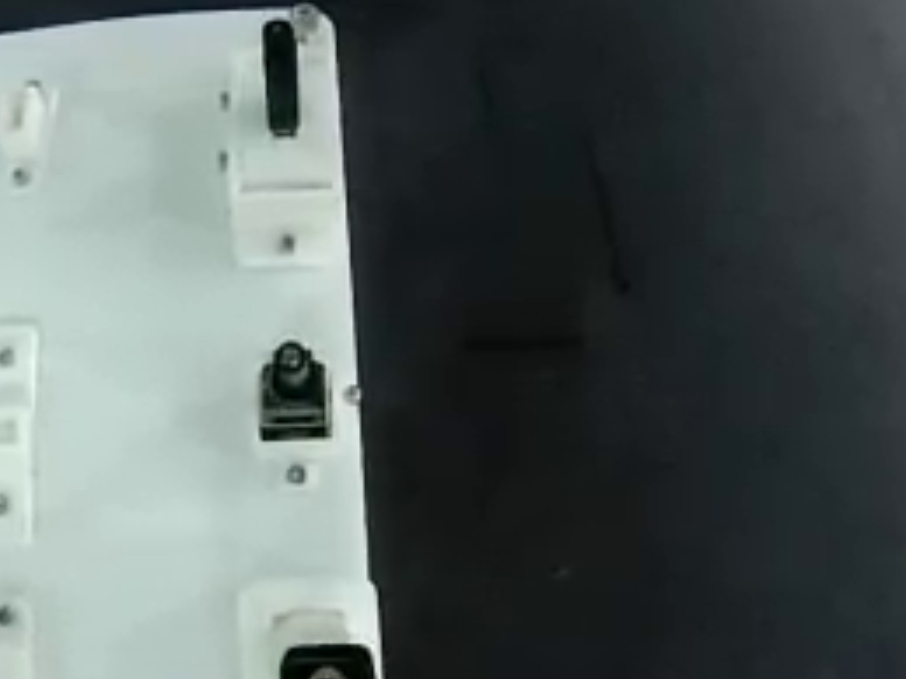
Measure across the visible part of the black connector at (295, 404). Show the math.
Real span ≈ 2.3 cm
Edge pixels: (295, 341), (295, 439)
Span in the image = 439 - 341 = 98 px
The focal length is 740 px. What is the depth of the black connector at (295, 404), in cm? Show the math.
Depth = focal length * real span / span in the image = 740 * 2.3 / 98 = 17.4 cm
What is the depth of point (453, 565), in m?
0.198
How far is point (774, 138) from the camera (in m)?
0.232
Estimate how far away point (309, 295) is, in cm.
19.5
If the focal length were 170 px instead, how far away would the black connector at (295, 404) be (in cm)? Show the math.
Depth = focal length * real span / span in the image = 170 * 2.3 / 98 = 4.0 cm
